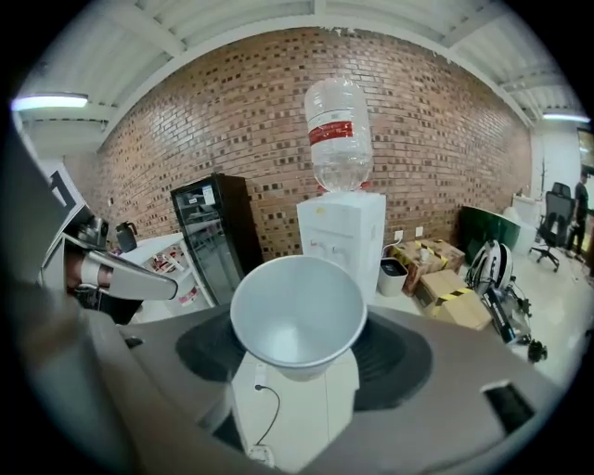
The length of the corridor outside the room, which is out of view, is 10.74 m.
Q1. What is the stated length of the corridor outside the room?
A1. The stated length of the corridor is 10.74 m.

Q2. Relative to the camera, is point (259, 281) farther off than point (415, 304)?
A2. no

Q3. Is point (402, 258) set back farther from the camera than the small white cup at (297, 311)?
A3. yes

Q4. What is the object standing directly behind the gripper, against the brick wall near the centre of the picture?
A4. A white water dispenser.

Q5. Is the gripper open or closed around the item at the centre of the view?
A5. Partly open, holding a cup.

Q6. Does point (198, 272) sit beyond the 70 inches mark from the camera?
A6. no

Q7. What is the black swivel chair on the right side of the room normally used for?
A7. It is normally used for sitting on, typically while working at a desk.

